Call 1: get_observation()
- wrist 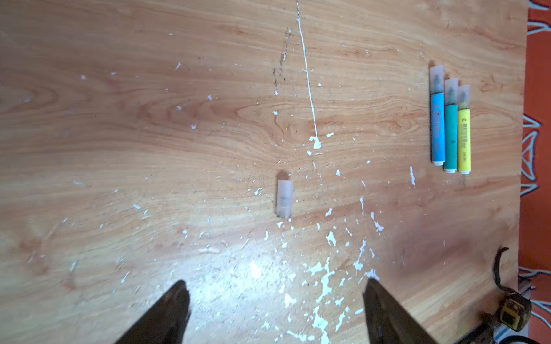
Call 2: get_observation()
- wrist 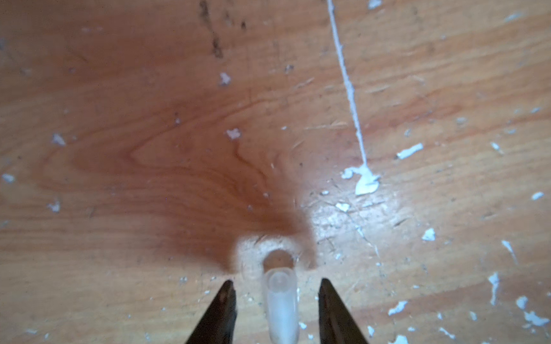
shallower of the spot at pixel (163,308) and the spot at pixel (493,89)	the spot at pixel (493,89)
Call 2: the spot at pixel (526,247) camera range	111 mm
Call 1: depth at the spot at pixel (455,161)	339 mm
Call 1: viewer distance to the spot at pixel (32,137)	141 mm
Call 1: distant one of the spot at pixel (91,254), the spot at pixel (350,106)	the spot at pixel (350,106)
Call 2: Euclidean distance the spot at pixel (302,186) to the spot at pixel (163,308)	92 mm
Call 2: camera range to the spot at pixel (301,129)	83 mm
